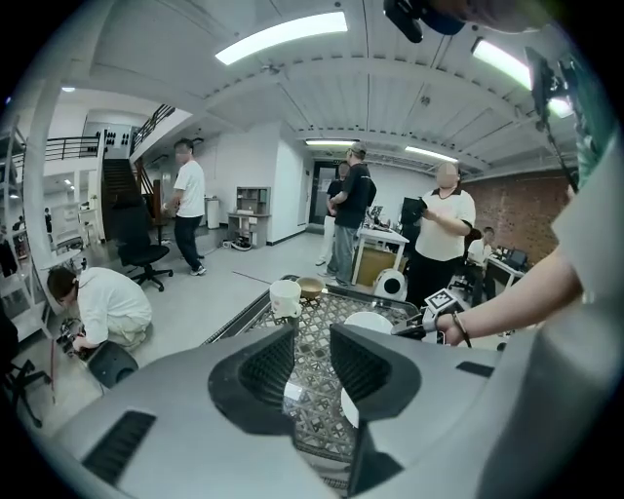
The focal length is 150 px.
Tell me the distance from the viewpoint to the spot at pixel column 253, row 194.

3.1 meters

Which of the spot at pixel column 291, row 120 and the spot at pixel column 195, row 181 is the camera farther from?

the spot at pixel column 291, row 120

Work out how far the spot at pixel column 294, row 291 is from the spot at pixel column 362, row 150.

1.6 meters

